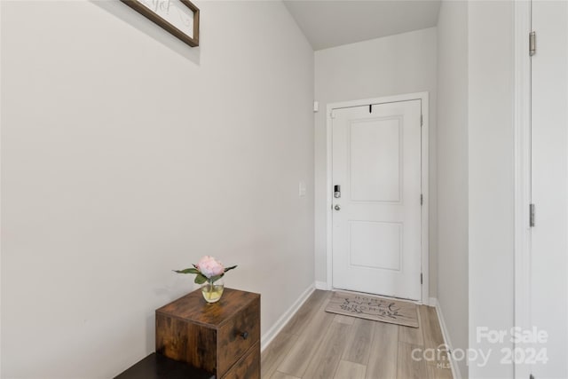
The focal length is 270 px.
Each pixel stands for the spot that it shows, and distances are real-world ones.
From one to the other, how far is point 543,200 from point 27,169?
196 centimetres

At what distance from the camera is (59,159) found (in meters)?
0.83

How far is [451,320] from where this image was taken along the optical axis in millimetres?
1815

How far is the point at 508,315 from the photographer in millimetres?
1305

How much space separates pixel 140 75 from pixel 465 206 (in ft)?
5.40

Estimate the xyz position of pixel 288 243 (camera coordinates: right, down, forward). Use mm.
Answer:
(43, 480, 2393)

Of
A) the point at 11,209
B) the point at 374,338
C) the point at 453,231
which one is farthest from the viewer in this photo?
the point at 374,338

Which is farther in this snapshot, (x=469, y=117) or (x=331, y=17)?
(x=331, y=17)

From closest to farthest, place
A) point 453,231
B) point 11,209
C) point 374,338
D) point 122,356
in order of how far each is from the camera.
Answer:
point 11,209 < point 122,356 < point 453,231 < point 374,338

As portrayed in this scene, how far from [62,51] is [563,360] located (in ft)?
7.65

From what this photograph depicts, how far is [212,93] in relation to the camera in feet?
4.79

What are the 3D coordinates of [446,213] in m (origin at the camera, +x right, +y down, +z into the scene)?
(1.21, 0.18, 2.01)

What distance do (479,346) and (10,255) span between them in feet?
6.30

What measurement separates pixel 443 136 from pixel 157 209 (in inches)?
85.7

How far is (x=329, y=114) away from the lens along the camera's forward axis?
2.99m

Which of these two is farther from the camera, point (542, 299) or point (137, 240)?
point (542, 299)

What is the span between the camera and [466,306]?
4.60 feet

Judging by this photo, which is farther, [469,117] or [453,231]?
[453,231]

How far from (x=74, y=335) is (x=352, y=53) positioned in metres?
3.16

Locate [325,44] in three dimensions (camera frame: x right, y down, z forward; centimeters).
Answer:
(45, -158, 295)

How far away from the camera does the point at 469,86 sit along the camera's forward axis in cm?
135

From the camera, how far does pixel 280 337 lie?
2070 mm

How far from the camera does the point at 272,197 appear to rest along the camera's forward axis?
2.09 m
